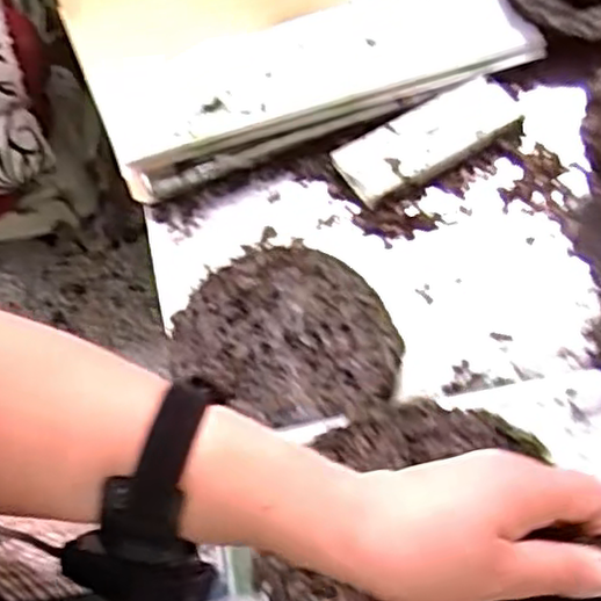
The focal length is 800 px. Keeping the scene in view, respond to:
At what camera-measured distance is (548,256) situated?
80.0 centimetres

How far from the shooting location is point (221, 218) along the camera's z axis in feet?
2.748

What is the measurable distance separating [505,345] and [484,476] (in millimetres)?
419

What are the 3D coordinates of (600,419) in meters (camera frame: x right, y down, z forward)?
(0.195, 0.077, 0.522)

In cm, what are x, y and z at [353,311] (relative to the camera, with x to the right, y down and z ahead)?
(4.9, 1.0, 74.3)

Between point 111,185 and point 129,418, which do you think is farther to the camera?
point 111,185

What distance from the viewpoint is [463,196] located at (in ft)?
2.726

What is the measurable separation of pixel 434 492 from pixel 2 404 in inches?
7.37

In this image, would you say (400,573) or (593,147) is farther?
(593,147)

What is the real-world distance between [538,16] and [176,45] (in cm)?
40.1

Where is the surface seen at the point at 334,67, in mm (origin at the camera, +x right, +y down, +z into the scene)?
(36, -247, 856)

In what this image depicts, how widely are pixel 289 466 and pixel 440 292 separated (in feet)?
1.555

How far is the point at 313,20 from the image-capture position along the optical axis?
898 millimetres

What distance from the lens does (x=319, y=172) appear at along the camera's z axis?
86.1cm

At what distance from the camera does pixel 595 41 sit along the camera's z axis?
877 millimetres

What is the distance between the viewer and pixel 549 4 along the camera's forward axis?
34.90 inches

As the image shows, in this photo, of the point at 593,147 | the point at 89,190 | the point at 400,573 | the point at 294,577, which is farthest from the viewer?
the point at 89,190

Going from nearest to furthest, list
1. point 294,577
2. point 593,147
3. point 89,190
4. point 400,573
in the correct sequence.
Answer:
1. point 400,573
2. point 294,577
3. point 593,147
4. point 89,190

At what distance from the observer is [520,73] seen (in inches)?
34.70

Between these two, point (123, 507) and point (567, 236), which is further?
point (567, 236)

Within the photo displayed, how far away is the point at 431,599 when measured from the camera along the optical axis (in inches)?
13.36

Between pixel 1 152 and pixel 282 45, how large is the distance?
1.788 feet
